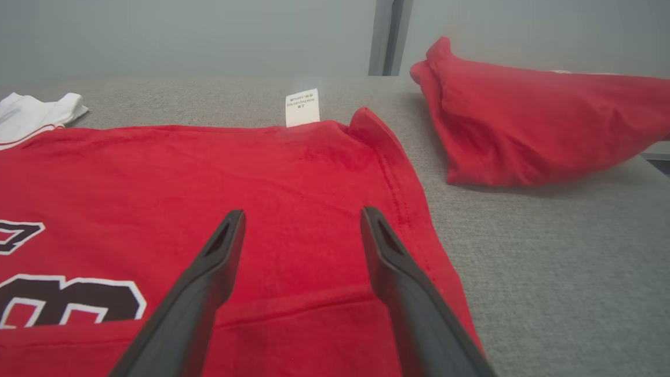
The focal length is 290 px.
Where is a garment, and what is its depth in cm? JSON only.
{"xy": [117, 198], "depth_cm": 17.2}
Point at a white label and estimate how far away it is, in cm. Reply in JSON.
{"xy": [302, 102], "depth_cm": 21.6}
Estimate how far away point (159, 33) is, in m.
0.608
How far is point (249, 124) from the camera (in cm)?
24.3
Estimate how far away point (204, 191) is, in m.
0.176
